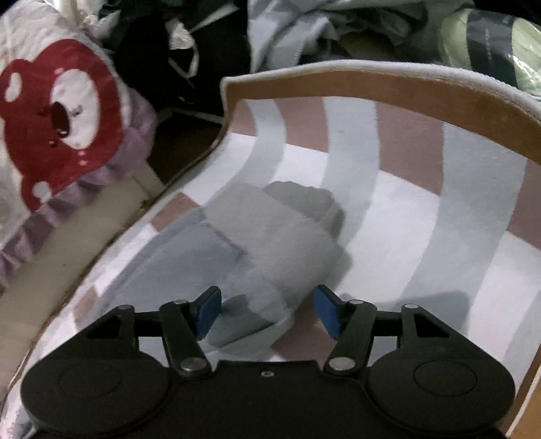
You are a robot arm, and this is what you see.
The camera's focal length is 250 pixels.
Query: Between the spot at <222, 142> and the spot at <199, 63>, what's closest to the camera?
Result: Closer: the spot at <199, 63>
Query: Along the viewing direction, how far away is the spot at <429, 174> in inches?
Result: The spot at <429, 174> sits about 6.6 in away.
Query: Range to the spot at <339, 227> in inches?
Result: Looks like 9.4 in.
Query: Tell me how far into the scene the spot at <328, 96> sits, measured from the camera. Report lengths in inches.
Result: Depth: 8.2 in.
